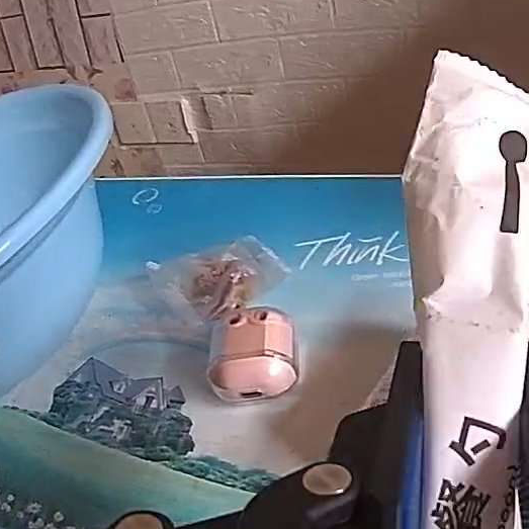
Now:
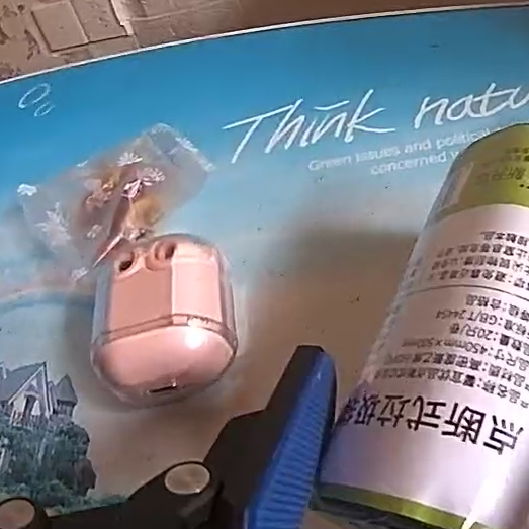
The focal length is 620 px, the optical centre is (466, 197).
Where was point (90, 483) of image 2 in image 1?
[190, 448]
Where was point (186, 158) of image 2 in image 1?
[269, 262]
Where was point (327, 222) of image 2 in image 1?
[361, 315]
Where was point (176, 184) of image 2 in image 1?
[263, 278]
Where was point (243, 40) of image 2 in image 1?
[310, 183]
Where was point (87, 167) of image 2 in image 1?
[198, 257]
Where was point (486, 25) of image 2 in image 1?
hidden
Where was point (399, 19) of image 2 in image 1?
hidden
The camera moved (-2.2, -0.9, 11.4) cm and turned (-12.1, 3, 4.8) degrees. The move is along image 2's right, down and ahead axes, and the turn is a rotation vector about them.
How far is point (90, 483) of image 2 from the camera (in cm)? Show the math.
Match in image 1: (190, 448)
Lens distortion: too large to triangulate
Estimated depth: about 13.4 cm
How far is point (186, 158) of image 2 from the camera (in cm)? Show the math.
Match in image 1: (269, 262)
Lens distortion: too large to triangulate
Estimated depth: about 21.1 cm
